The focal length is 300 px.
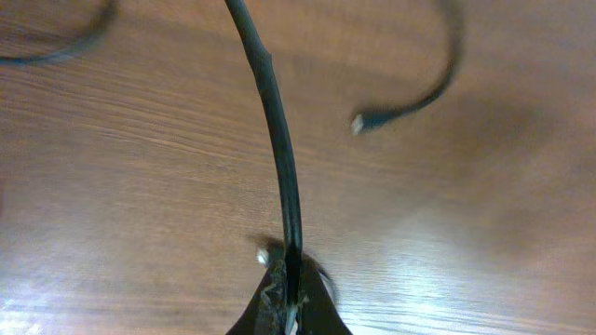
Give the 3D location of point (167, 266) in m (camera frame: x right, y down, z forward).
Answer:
(-0.122, 0.092, 0.280)

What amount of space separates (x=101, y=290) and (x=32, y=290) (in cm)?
5.5

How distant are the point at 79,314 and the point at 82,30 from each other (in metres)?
0.247

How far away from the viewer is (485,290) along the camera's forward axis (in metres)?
0.352

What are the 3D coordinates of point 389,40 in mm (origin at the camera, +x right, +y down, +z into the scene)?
(85, -119, 280)

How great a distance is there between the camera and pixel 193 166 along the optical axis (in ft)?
0.882

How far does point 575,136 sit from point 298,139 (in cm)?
31.8

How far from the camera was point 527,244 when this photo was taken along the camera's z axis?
351 millimetres

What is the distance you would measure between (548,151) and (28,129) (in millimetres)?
505

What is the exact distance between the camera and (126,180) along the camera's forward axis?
26.1 cm

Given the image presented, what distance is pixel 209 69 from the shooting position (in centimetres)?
25.8

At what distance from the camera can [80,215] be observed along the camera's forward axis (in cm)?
25.9

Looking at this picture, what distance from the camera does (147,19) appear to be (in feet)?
0.796

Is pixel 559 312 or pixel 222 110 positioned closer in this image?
pixel 222 110

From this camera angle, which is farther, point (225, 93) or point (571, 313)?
point (571, 313)

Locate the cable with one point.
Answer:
(277,130)

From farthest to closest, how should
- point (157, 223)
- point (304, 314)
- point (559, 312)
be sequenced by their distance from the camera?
point (559, 312), point (157, 223), point (304, 314)

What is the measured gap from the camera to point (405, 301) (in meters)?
0.334
